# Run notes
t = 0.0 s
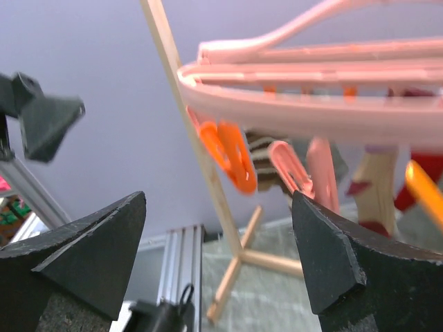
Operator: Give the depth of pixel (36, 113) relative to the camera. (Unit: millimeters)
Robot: 241
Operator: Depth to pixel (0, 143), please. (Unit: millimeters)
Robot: 247
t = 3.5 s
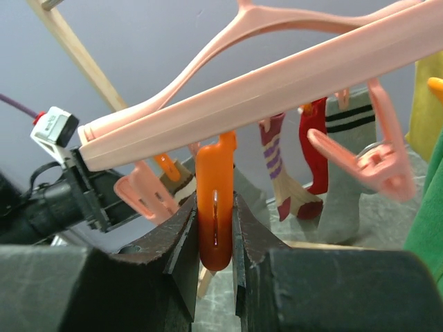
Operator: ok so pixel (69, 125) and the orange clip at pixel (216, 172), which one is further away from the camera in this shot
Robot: pixel (69, 125)
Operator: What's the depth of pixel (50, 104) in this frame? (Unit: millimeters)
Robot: 563
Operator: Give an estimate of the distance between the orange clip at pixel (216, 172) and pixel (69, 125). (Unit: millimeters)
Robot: 296
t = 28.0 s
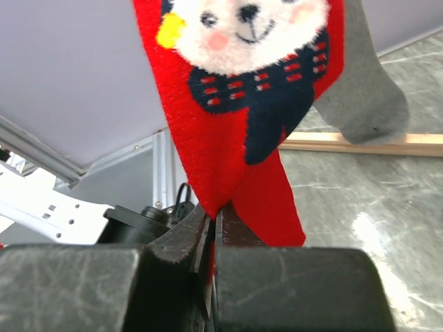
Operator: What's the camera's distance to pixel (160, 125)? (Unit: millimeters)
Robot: 575
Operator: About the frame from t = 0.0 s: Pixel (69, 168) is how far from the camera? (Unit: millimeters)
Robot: 571
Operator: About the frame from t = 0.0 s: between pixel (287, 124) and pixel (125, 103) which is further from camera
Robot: pixel (125, 103)
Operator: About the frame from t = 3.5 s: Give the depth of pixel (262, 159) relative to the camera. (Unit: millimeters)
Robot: 678
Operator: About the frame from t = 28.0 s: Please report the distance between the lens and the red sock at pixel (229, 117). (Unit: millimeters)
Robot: 104
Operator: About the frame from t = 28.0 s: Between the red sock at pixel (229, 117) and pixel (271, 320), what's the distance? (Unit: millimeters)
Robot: 83
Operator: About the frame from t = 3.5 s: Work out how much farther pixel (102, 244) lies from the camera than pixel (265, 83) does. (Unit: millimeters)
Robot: 701
